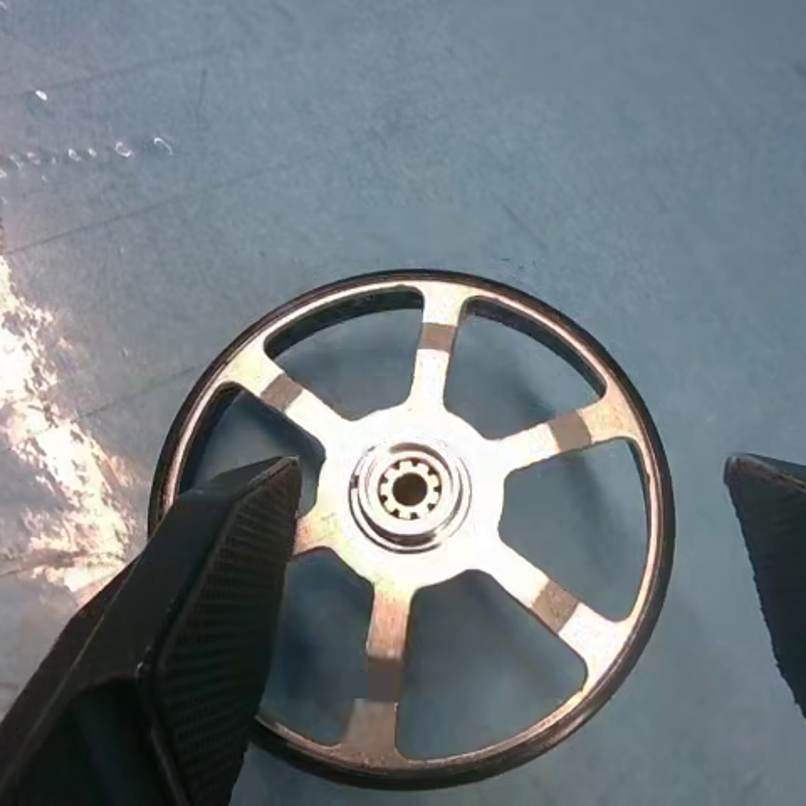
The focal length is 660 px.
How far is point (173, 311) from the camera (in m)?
0.138
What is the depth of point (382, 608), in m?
0.099
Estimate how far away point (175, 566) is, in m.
0.068
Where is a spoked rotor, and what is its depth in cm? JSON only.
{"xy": [412, 526], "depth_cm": 10.2}
